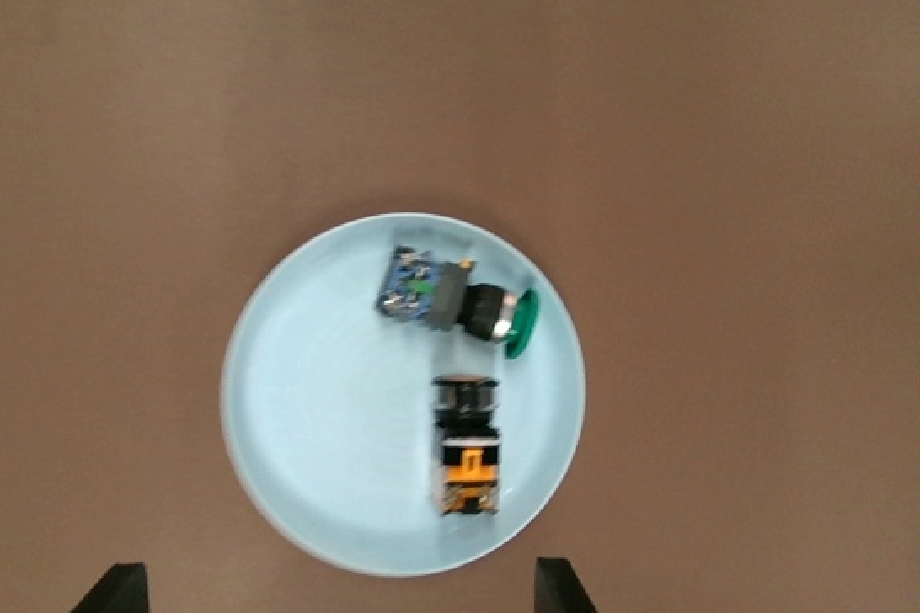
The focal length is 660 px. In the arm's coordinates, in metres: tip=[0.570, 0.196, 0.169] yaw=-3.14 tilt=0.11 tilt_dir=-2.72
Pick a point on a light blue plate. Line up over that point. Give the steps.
Light blue plate: at (326, 391)
Where the gripper would land: (334, 432)
Error right in the image ≈ -0.003 m
Error up in the image ≈ 0.022 m
Image right, in the arm's axes = (cos(yaw), sin(yaw)) = (cos(-3.14), sin(-3.14)) = (-1.000, -0.002)
Image up, in the arm's axes = (-sin(yaw), cos(yaw)) = (0.002, -1.000)
Move = error right × image right + error up × image up = -0.003 × (-1.000, -0.002) + 0.022 × (0.002, -1.000) = (0.003, -0.022) m
Goal = tip + move = (0.570, 0.196) + (0.003, -0.022) = (0.573, 0.174) m
Length of the move = √(0.003² + (-0.022)²) = 0.022 m
Already lined up (within 0.02 m)? 0.022 ≥ 0.02, so no
